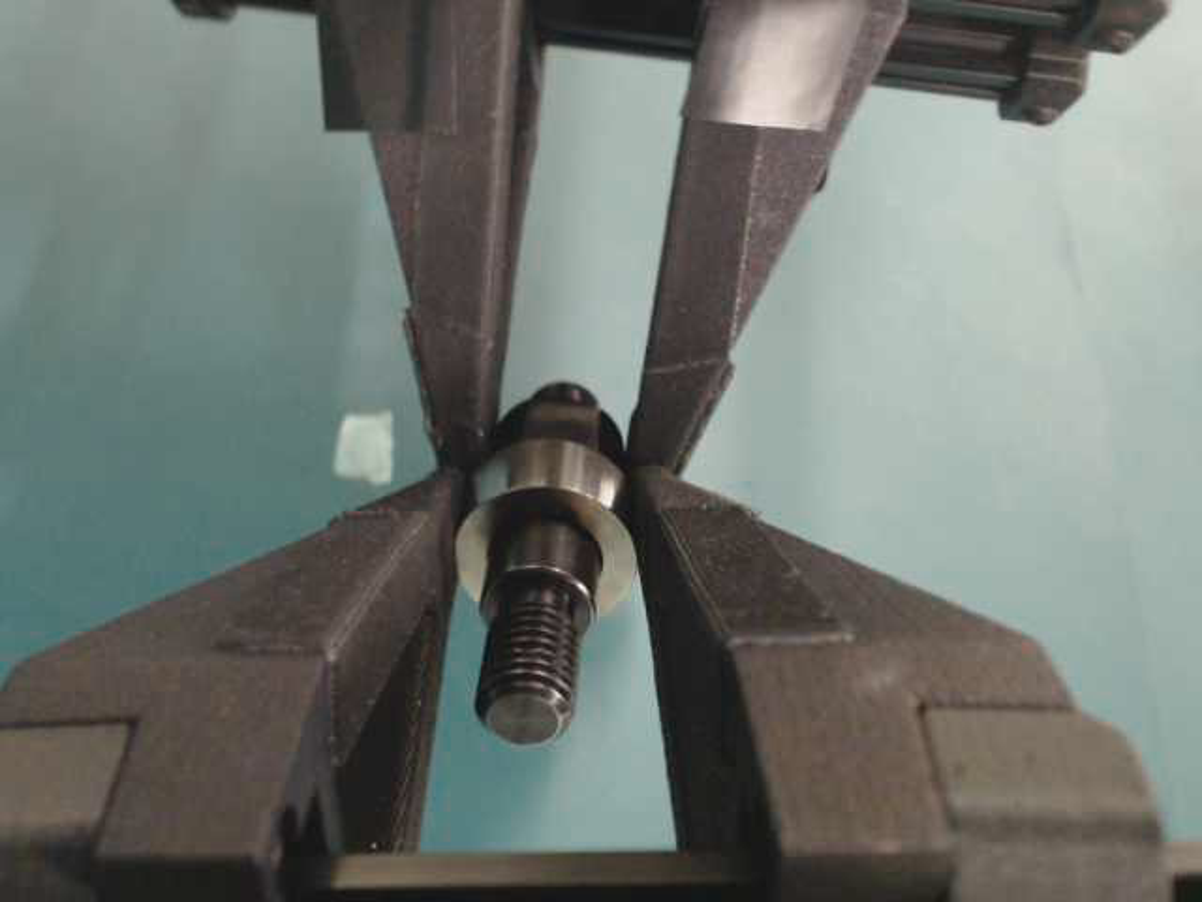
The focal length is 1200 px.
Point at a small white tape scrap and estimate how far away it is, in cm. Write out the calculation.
Pixel: (365, 433)
Opposite edges: (337, 447), (393, 447)
Apparent span = 393 - 337 = 56 px
Actual span ≈ 1.1 cm
Depth = focal length · actual span / apparent span = 1200 · 1.1 / 56 = 23.6 cm
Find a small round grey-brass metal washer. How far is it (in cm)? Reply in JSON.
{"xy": [549, 478], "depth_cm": 15.6}
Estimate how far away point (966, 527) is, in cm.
27.1
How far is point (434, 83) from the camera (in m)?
0.13
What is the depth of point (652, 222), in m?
0.29
